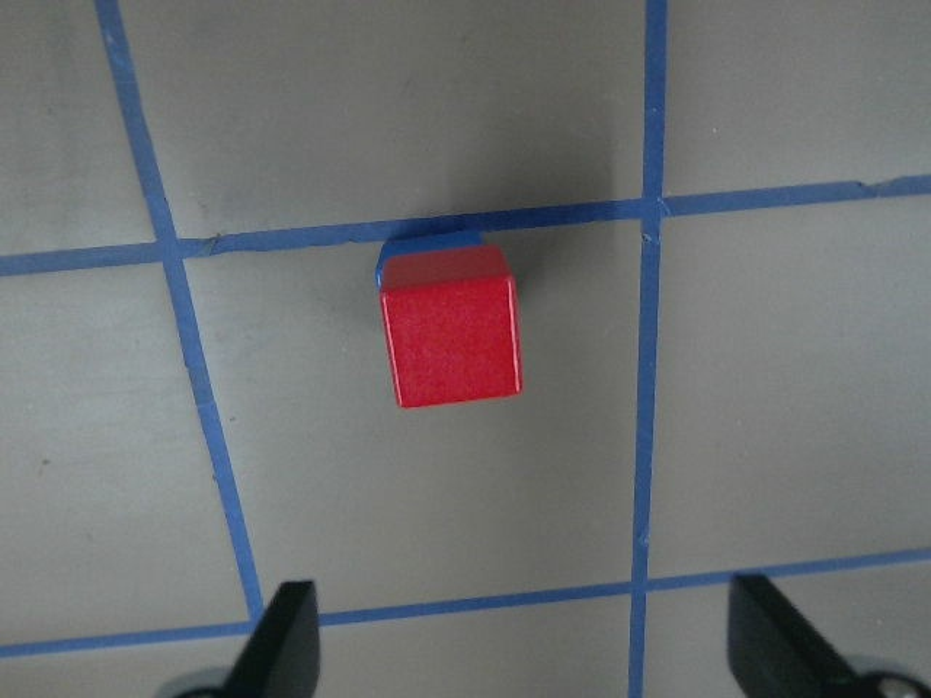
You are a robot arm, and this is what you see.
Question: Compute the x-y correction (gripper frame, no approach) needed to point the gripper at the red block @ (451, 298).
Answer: Left: 19 mm, then up: 68 mm

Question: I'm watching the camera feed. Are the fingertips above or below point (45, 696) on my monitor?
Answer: Above

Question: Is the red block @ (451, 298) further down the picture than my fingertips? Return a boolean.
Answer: False

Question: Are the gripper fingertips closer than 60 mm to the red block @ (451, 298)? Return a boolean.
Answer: False

